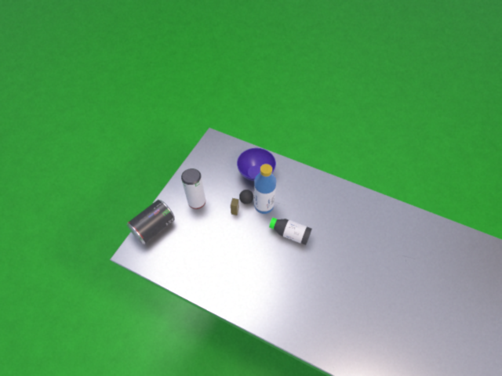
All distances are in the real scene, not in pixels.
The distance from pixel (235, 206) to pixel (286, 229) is 6.0 inches.
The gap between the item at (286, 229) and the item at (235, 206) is 4.0 inches.
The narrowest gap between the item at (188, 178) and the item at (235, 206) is 3.2 inches.
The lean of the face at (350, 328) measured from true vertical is 90°.
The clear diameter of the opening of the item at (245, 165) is 4.5 inches.
